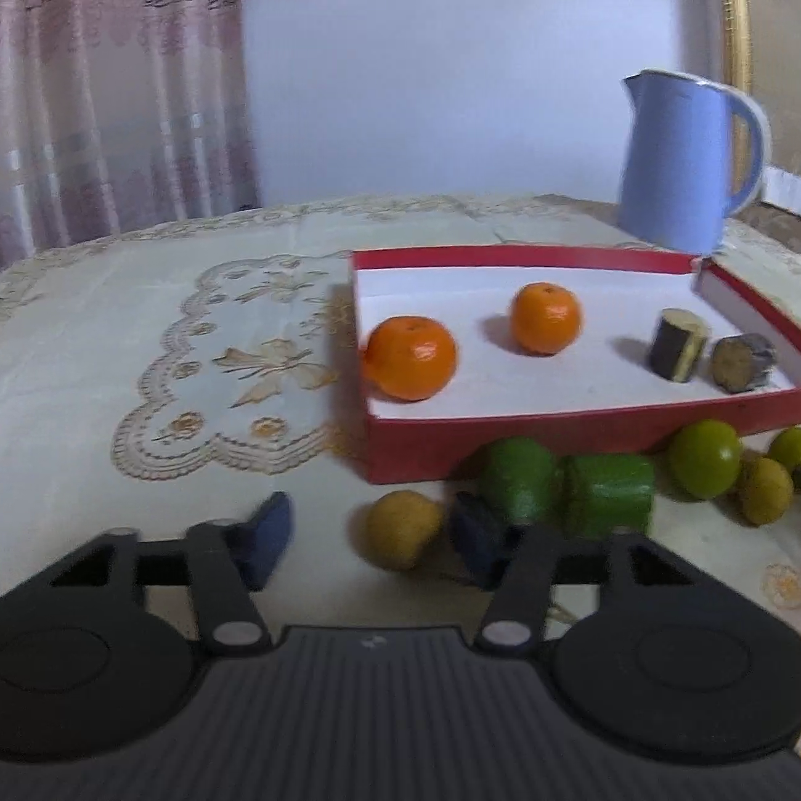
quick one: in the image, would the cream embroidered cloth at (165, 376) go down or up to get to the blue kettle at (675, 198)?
Up.
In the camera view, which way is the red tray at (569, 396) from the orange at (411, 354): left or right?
Right.
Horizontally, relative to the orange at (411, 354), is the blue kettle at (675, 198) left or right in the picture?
Right.
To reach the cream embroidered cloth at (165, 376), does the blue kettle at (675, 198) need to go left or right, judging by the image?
Left.
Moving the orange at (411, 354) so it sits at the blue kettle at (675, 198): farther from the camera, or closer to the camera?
Farther.
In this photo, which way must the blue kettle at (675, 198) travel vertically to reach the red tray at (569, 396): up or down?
Down.
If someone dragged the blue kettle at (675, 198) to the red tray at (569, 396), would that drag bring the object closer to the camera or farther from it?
Closer.
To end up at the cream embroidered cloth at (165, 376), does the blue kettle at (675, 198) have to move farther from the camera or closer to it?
Closer.
